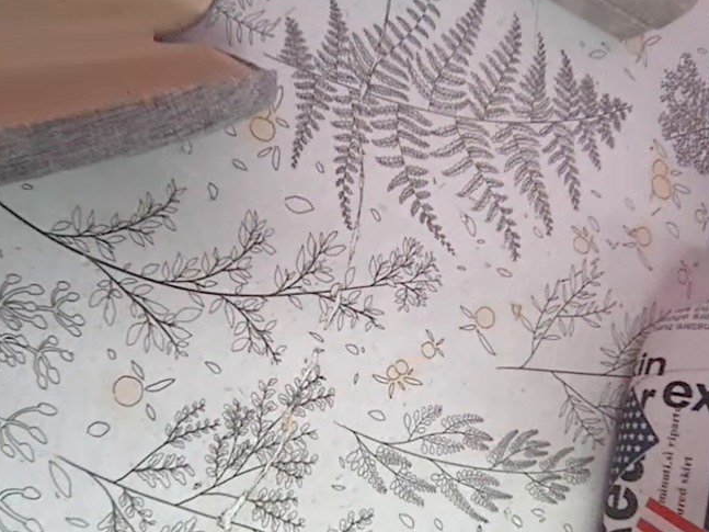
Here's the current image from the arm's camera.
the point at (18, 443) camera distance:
8 inches
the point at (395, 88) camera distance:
11 inches
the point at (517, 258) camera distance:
11 inches
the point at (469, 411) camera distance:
11 inches
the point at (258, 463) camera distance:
9 inches
